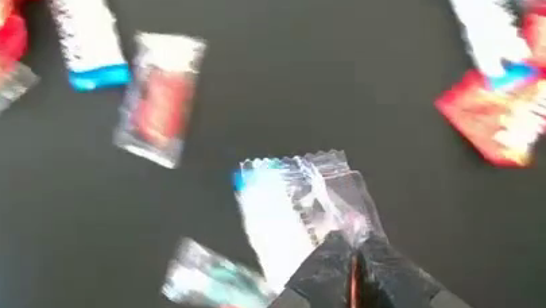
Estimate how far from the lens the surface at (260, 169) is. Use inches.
About 11.1 inches
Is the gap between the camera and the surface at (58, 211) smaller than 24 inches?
Yes
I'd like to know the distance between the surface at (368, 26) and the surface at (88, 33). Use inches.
About 6.7 inches
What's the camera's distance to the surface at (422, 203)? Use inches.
About 11.6 inches
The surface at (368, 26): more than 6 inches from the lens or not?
Yes
